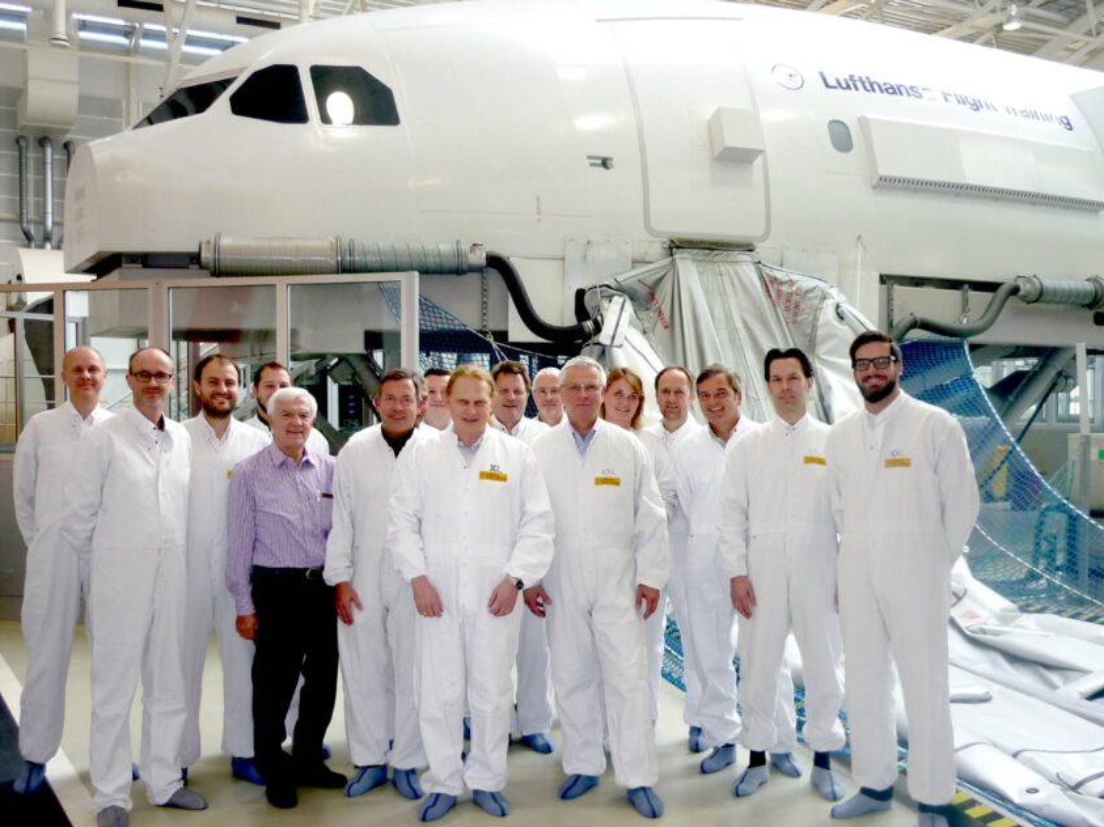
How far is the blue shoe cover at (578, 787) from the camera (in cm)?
486.8
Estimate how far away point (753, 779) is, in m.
4.786
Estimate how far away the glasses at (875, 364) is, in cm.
445.8
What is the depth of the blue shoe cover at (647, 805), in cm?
468.2
